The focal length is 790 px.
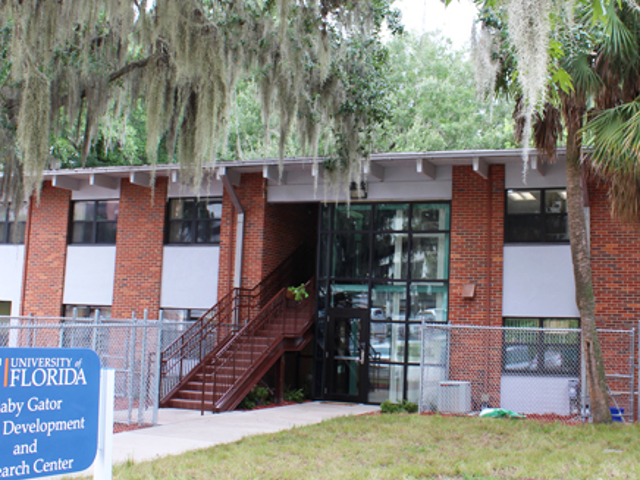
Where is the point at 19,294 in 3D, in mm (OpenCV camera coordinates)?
(-7504, 1346, 20203)

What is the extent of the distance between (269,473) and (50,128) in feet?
20.0

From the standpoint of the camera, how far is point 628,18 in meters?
10.5

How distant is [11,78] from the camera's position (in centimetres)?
1110

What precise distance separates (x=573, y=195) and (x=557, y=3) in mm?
7405

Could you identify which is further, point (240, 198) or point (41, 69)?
point (240, 198)

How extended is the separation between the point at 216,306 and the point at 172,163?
3.23 meters

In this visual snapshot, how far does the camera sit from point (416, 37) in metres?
32.4

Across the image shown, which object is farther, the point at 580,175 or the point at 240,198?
the point at 240,198

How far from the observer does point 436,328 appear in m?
14.9

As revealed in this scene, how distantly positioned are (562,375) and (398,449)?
19.4 ft

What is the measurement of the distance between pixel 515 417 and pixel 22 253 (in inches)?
516

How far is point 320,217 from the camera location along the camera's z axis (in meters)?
17.2

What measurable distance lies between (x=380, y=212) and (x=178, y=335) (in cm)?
531

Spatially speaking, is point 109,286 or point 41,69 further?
point 109,286

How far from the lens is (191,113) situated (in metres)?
12.6

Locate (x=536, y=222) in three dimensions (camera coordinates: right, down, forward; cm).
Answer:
(431, -35, 1554)

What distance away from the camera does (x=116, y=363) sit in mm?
17524

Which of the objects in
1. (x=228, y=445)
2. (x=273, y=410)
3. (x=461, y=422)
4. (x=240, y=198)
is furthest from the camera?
(x=240, y=198)

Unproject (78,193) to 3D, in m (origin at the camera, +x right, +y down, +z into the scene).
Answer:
(-6.00, -1.18, 19.91)

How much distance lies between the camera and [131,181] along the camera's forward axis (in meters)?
18.3

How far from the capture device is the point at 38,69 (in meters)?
10.5

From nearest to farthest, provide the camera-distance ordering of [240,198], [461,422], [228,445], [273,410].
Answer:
[228,445], [461,422], [273,410], [240,198]
